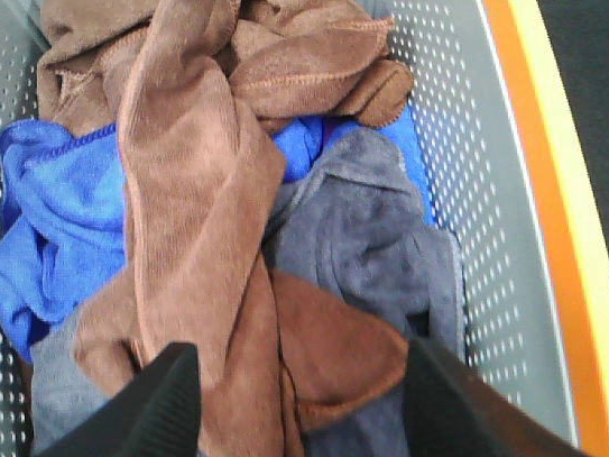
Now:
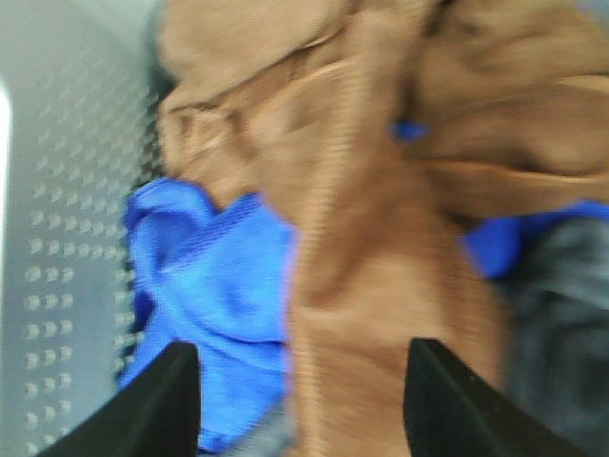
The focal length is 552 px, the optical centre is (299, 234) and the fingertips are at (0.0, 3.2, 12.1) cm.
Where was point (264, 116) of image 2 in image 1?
[115, 53]
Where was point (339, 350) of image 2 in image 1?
[157, 180]
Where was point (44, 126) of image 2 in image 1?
out of view
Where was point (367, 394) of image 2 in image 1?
[177, 213]
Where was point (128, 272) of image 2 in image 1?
out of view
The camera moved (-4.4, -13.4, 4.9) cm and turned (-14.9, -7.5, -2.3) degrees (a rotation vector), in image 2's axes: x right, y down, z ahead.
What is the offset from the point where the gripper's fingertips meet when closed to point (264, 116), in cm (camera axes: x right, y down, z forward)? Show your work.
In image 1: (115, 53)
Lens distortion: small
With the camera's turn undone = (115, 53) rotated by (14.9, 7.5, 2.3) degrees = (185, -122)
Parallax in y = -122 - 116 = -238 px
Pixels from centre = -122 - 234 = -356 px
Depth = (focal length * move down - pixels from centre * move ahead) / parallax = (552 * (-13.4) - (-356) * 4.9) / (-238) = (-7396.8 - (-1744.4)) / (-238) = -5652.4 / (-238) = 23.7 cm
Right of the camera = (x - centre x) * depth / focal length = (264 - 299) * 23.7 / 552 = -1.5 cm
Down from the camera = (y - centre y) * depth / focal length = (116 - 234) * 23.7 / 552 = -5.1 cm
Offset = (right, down, depth) - fingertips = (-1.5, -5.1, 23.7) - (0.0, 3.2, 12.1) = (-1.5, -8.3, 11.6) cm
If I closed now, would that point be between the fingertips? no
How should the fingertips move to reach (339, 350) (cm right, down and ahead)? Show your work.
In image 1: (157, 180)
Lens distortion: small
With the camera's turn undone = (157, 180) rotated by (14.9, 7.5, 2.3) degrees = (231, 26)
Parallax in y = 26 - 350 = -324 px
Pixels from centre = 26 - 234 = -208 px
Depth = (focal length * move down - pixels from centre * move ahead) / parallax = (552 * (-13.4) - (-208) * 4.9) / (-324) = (-7396.8 - (-1019.2)) / (-324) = -6377.6 / (-324) = 19.7 cm
Right of the camera = (x - centre x) * depth / focal length = (339 - 299) * 19.7 / 552 = 1.4 cm
Down from the camera = (y - centre y) * depth / focal length = (350 - 234) * 19.7 / 552 = 4.1 cm
Offset = (right, down, depth) - fingertips = (1.4, 4.1, 19.7) - (0.0, 3.2, 12.1) = (1.4, 0.9, 7.6) cm
If I closed now, would that point be between the fingertips? no
